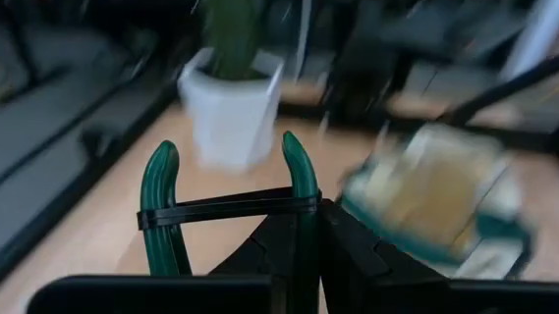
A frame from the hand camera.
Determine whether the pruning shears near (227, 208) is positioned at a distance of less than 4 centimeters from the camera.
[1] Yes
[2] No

[2]

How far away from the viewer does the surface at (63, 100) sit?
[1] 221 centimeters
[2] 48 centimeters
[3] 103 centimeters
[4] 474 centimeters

[1]

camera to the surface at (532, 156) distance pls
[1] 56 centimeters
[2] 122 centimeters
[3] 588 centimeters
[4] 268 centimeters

[1]

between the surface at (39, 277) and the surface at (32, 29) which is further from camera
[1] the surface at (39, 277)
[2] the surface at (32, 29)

[2]

